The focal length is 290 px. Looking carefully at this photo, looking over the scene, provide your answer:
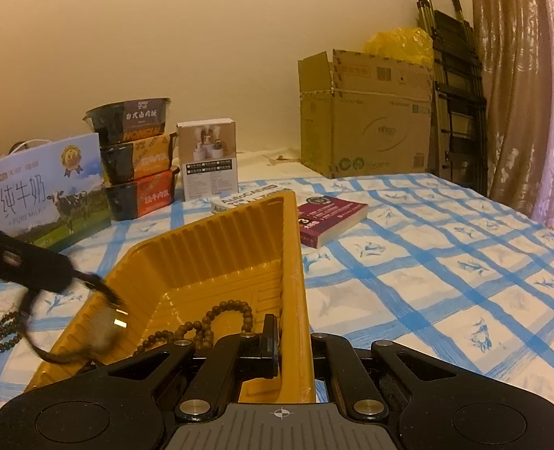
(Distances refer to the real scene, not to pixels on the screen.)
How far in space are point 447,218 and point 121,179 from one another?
2.329 ft

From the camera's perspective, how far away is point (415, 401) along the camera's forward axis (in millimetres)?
52

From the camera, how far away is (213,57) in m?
1.106

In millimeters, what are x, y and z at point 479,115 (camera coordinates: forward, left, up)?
(1395, -1202, 687)

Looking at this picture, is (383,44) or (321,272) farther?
(383,44)

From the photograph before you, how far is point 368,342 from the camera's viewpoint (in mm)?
257

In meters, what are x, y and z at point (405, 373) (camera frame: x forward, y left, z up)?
(0.065, -0.033, -0.038)

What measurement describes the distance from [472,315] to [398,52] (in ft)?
3.942

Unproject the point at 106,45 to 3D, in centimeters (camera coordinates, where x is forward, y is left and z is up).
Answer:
(93.9, 72.4, 78.5)

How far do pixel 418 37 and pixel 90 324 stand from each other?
1.535 m

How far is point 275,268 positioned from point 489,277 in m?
0.322

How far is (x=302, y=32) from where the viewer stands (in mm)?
1161

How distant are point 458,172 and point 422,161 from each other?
74.0 cm

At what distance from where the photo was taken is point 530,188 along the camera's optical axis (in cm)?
119.4

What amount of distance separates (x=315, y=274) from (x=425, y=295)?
0.144m

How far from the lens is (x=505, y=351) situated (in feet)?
0.711

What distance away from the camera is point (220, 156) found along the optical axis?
2.236 ft

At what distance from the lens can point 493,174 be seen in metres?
1.442

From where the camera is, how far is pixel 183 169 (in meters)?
0.660

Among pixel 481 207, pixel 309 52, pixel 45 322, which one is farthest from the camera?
pixel 309 52

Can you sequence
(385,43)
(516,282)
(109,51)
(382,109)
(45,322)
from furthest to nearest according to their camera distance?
(385,43) → (109,51) → (382,109) → (516,282) → (45,322)

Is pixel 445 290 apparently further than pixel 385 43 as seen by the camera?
No

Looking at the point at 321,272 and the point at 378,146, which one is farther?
the point at 378,146
